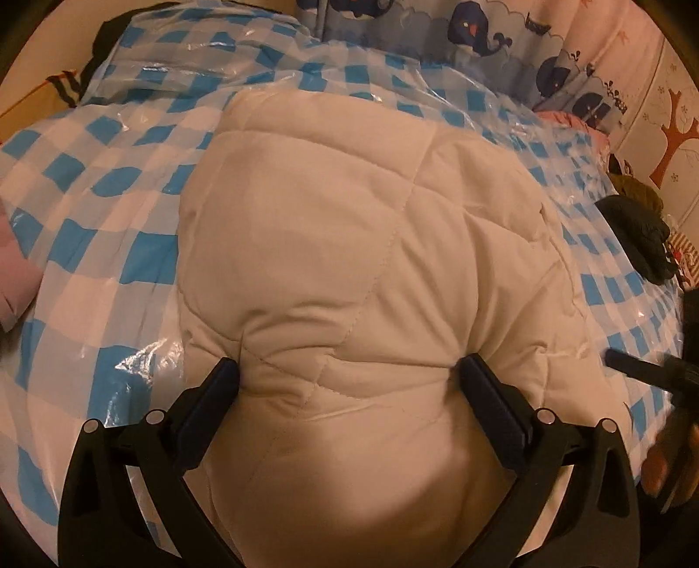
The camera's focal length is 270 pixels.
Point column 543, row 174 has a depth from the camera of 19.8 inches.
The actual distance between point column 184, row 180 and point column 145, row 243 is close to 3.9 inches.
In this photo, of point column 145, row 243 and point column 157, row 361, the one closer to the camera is point column 157, row 361.
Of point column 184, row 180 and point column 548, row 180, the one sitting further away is point column 548, row 180.
